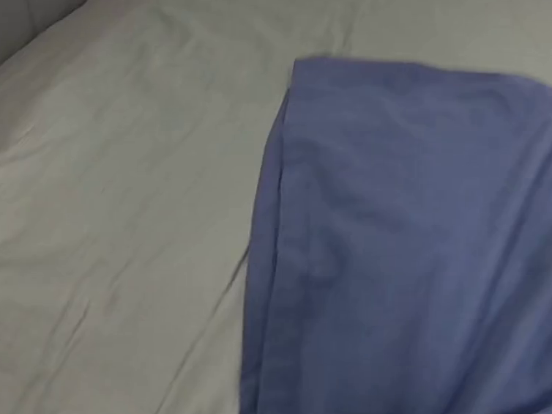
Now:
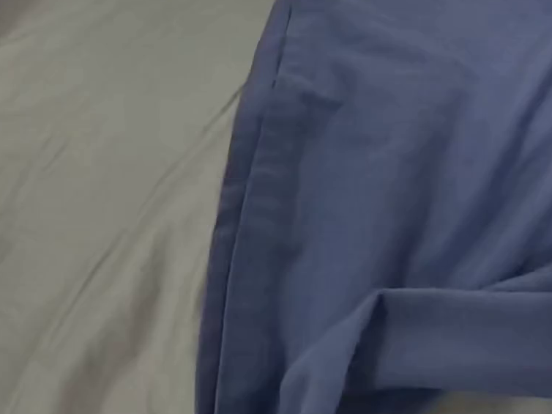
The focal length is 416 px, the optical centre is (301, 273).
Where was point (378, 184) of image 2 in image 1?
[367, 367]
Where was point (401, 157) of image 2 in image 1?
[386, 339]
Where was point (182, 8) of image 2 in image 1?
[179, 145]
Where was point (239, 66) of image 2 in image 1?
[240, 230]
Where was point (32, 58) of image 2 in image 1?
[36, 189]
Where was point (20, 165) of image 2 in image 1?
[45, 325]
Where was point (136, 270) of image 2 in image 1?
out of view
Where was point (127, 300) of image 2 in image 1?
out of view
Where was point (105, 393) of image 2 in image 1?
out of view
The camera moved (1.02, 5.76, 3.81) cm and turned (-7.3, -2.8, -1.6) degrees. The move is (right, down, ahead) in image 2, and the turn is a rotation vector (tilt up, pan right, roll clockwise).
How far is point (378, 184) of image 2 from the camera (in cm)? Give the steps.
Same point in image 1: (367, 367)
Lens distortion: small
With the camera's turn undone = (367, 367) rotated by (7.3, 2.8, 1.6) degrees = (385, 315)
Parallax in y = 315 - 184 = 131 px
Pixels from centre = 315 - 273 = 42 px
Depth = (focal length * move down - pixels from centre * move ahead) / parallax = (416 * 5.76 - 42 * 3.81) / 131 = (2396.16 - 160.02) / 131 = 2236.14 / 131 = 17.1 cm
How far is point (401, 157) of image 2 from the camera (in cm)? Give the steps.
Same point in image 1: (386, 339)
Lens distortion: small
With the camera's turn undone = (386, 339) rotated by (7.3, 2.8, 1.6) degrees = (405, 289)
Parallax in y = 289 - 157 = 132 px
Pixels from centre = 289 - 273 = 16 px
Depth = (focal length * move down - pixels from centre * move ahead) / parallax = (416 * 5.76 - 16 * 3.81) / 132 = (2396.16 - 60.96) / 132 = 2335.2 / 132 = 17.7 cm
